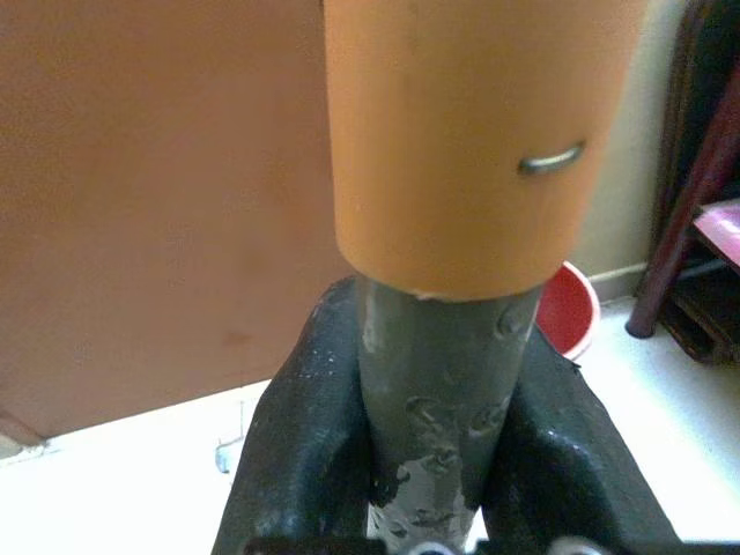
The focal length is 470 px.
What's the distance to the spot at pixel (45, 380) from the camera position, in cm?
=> around 88.2 cm
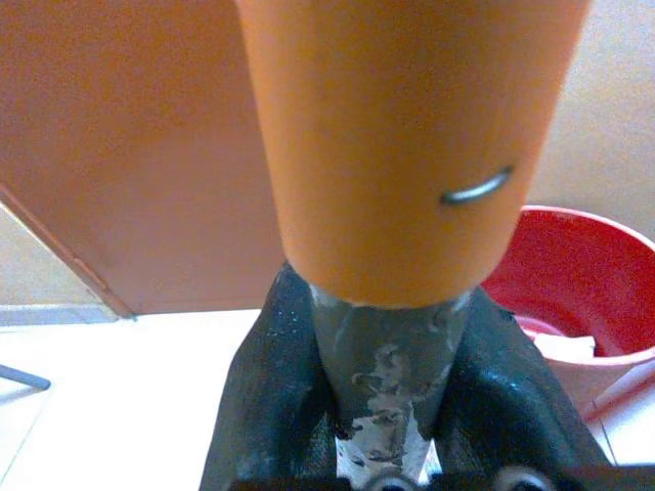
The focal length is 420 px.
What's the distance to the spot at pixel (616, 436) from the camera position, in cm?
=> around 67.1 cm
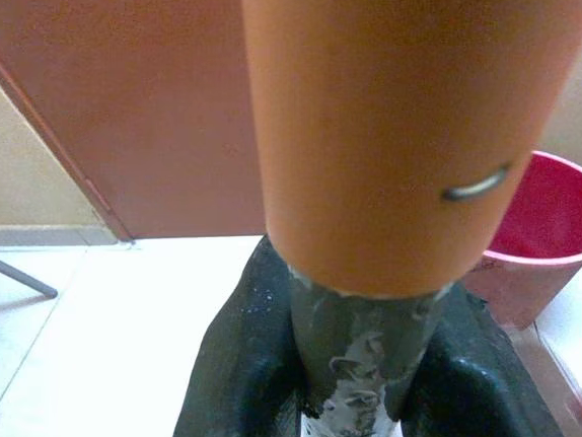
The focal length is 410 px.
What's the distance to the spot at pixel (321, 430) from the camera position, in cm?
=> around 7.2 cm
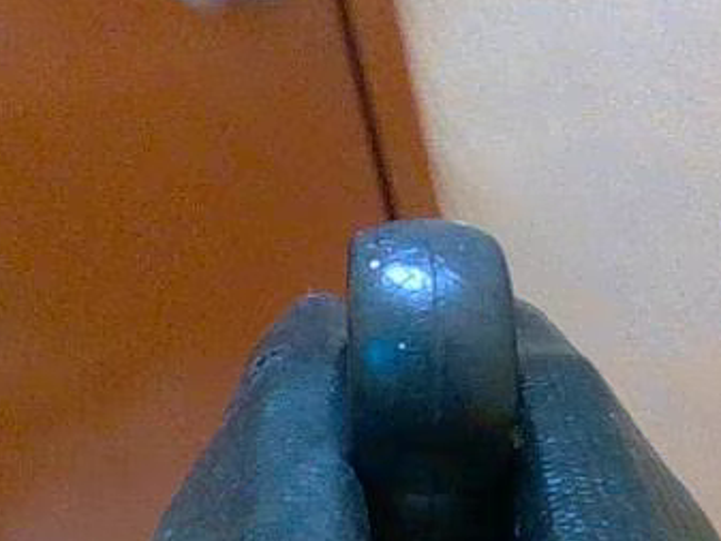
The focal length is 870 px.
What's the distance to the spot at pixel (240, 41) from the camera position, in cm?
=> around 51.4 cm
